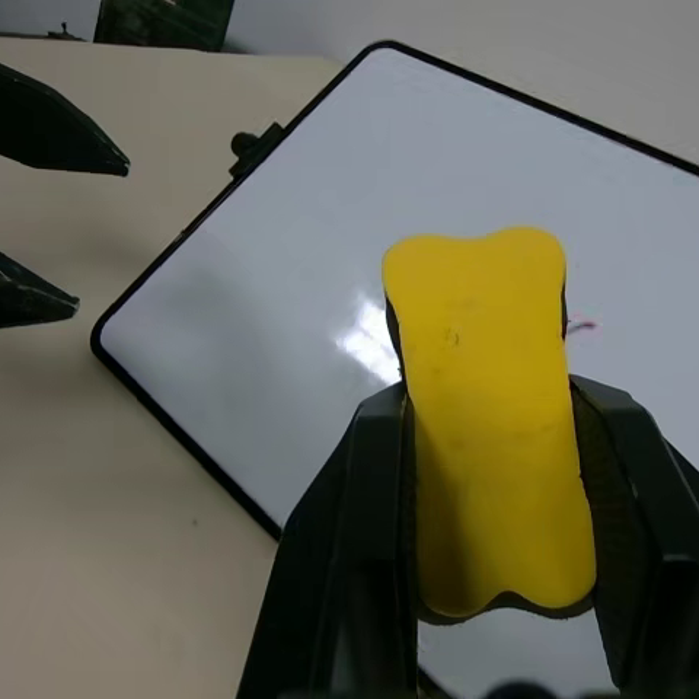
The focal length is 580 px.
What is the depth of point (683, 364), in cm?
18.9
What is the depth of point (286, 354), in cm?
21.5
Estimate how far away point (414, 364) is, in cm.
9.3
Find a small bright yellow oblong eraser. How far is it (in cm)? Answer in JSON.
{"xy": [476, 302], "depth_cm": 10.0}
